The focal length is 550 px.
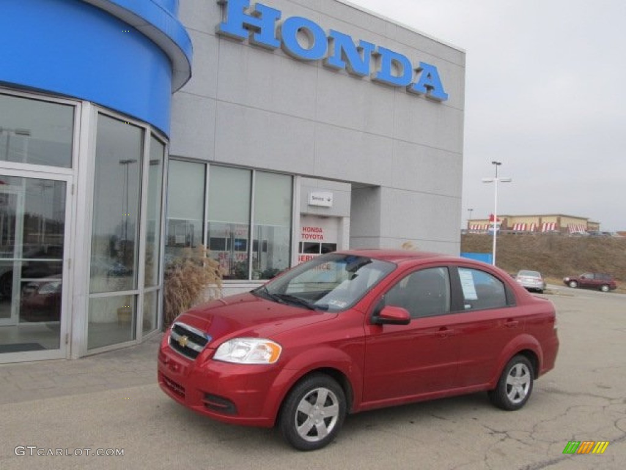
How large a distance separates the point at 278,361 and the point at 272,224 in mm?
8171

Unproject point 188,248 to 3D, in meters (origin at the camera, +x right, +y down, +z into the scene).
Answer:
(-2.34, 0.25, 10.42)

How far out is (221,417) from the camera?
415 centimetres

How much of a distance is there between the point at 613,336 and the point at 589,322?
9.77 feet

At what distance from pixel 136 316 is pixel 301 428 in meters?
4.30

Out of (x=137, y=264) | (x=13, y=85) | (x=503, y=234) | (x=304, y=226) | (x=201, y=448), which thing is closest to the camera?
(x=201, y=448)

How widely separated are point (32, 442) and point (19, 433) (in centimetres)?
24

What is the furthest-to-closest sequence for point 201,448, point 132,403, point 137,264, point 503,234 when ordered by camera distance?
point 503,234, point 137,264, point 132,403, point 201,448

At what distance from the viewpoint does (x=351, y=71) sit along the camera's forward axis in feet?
43.9

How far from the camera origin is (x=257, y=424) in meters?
4.16

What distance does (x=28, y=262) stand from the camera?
674cm

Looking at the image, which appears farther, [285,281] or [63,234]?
[63,234]

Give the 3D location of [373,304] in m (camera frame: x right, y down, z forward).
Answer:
(0.53, 0.61, 4.83)

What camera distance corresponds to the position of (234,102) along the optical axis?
11.5 m

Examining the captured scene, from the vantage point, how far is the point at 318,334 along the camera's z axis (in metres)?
4.42

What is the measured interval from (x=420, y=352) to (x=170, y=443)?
7.43 ft

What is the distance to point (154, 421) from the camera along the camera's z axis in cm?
486

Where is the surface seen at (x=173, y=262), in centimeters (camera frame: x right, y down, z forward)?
(-252, 50, 1004)

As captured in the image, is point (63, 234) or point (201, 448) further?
point (63, 234)

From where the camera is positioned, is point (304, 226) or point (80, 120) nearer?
point (80, 120)

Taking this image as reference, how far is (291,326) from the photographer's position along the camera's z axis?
173 inches

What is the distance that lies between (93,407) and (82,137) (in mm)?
3373

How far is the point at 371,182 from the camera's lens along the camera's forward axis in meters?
14.0
